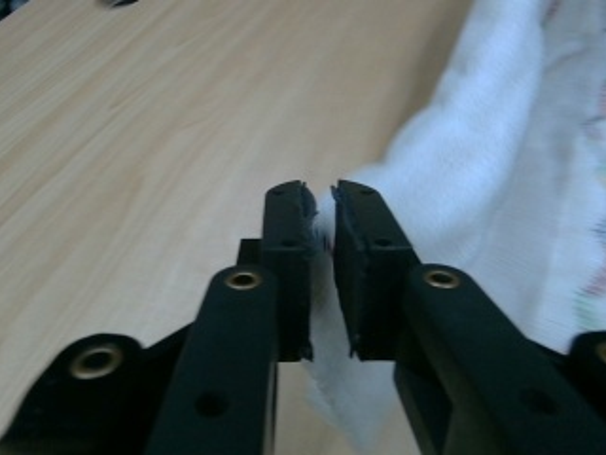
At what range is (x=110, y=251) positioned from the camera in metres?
0.22

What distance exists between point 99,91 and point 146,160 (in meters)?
0.09

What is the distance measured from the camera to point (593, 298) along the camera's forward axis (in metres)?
0.18

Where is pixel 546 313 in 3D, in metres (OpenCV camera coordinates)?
(0.106, 0.038, 0.181)

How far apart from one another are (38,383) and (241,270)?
0.04 m

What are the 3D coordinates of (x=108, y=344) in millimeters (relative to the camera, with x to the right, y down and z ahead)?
(-30, 18, 63)

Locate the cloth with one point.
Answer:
(516,162)

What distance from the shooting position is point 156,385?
0.207 feet

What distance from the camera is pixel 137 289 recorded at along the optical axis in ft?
0.68

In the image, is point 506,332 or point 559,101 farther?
point 559,101

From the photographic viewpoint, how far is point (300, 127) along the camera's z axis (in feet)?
0.85

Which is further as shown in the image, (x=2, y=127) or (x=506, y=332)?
(x=2, y=127)

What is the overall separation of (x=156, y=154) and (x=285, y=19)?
0.510ft

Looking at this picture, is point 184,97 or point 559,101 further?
point 184,97

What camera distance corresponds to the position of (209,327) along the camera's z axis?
0.208ft

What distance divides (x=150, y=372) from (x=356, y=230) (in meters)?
0.05

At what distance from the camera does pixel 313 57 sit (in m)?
0.29

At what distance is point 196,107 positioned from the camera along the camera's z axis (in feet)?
0.91
